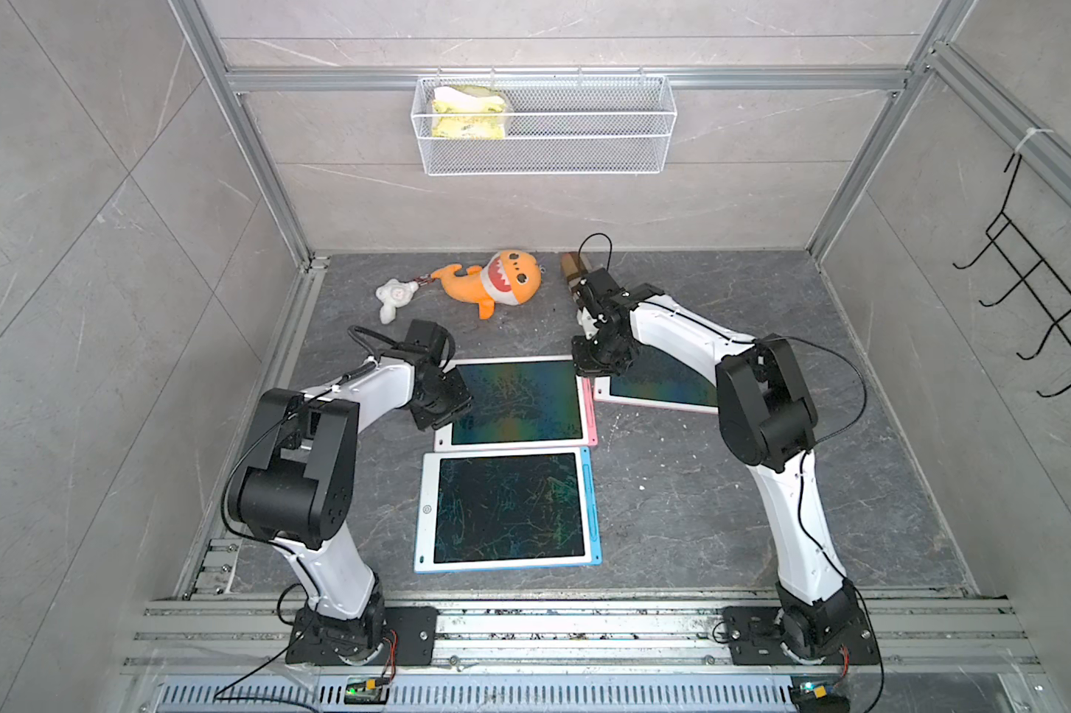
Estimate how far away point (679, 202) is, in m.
1.16
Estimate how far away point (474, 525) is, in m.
0.85
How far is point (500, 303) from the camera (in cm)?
110.4
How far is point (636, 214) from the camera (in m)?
1.19
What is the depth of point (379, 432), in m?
0.95
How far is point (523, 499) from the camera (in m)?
0.87
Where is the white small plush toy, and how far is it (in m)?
(393, 295), 1.100 m
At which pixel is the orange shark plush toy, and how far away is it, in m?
(508, 277), 1.071 m
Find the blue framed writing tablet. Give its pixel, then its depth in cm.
(484, 510), 86.0 cm
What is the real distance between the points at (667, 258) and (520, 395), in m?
0.48
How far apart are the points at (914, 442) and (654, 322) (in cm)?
64.6
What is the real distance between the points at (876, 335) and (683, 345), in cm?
66.5
